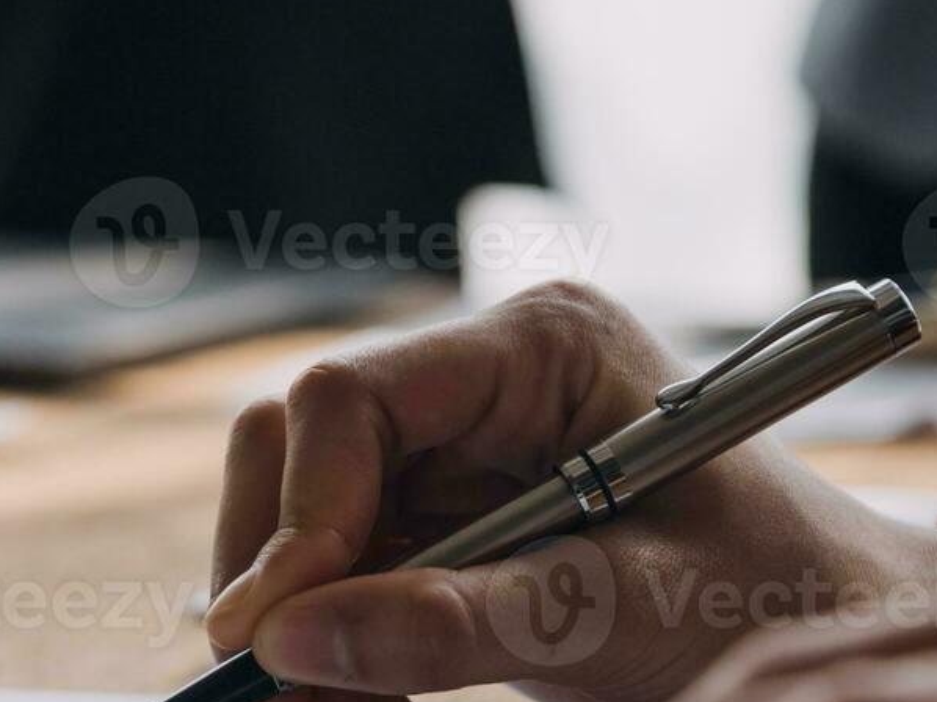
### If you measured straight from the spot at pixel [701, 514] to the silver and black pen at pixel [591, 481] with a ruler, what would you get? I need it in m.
About 0.023 m

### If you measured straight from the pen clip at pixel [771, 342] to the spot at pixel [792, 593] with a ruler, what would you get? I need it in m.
About 0.040 m

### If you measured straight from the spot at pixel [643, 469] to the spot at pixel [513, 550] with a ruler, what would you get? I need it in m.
About 0.024 m

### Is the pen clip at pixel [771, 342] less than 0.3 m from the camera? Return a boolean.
False

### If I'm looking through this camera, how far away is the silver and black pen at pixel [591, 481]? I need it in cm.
About 48.4 cm

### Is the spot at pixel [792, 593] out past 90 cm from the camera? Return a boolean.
False

